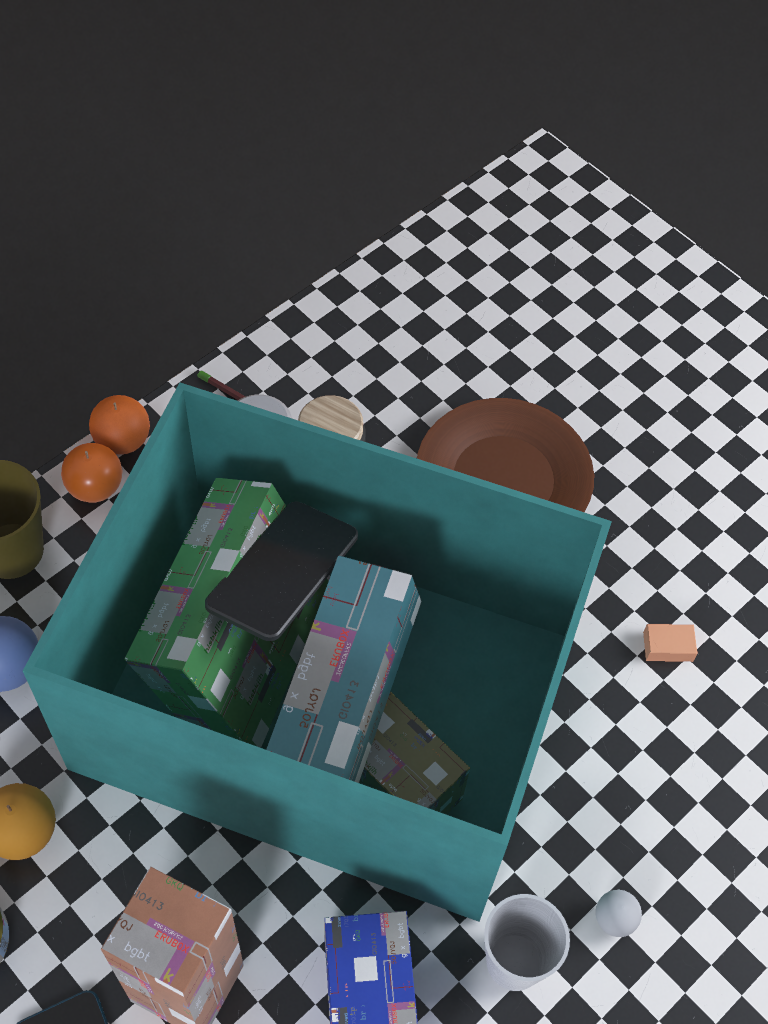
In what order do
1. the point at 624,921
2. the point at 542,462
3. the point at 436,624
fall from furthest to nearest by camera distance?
the point at 542,462 > the point at 436,624 > the point at 624,921

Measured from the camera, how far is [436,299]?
1.581m

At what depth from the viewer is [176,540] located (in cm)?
136.3

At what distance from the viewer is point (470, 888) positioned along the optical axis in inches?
45.36

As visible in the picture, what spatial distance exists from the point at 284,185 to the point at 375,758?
1.598 meters

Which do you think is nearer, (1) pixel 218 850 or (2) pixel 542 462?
(1) pixel 218 850

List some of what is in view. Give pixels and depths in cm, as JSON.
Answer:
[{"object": "cup", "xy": [525, 941], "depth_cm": 121.2}, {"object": "box", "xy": [174, 951], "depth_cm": 102.0}]

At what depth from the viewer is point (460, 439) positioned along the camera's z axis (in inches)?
58.04

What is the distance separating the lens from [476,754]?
1300 mm

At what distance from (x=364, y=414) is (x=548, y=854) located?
0.508 metres

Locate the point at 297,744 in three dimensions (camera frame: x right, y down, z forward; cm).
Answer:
(-7.2, 19.2, 115.0)

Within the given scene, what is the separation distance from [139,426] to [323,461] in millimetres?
265

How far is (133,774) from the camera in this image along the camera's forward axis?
4.005ft

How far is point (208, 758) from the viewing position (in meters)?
1.111

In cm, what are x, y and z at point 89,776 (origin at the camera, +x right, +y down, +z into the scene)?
(-27.0, 24.3, 127.5)

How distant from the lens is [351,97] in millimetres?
2692

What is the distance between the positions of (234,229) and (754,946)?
5.500 ft

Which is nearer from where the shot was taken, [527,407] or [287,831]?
[287,831]
